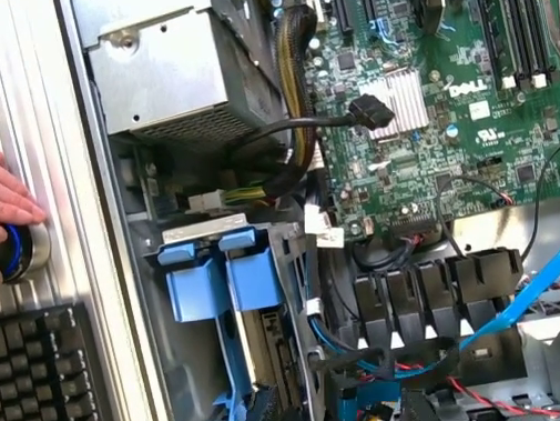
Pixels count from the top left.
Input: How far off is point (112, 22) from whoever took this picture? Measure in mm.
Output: 216 millimetres
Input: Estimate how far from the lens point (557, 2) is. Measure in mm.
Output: 308 millimetres
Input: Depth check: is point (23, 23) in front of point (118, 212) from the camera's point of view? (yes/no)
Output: no
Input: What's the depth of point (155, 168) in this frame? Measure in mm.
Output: 250 millimetres
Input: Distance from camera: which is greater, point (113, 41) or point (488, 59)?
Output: point (488, 59)
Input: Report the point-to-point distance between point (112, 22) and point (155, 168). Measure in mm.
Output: 75 millimetres
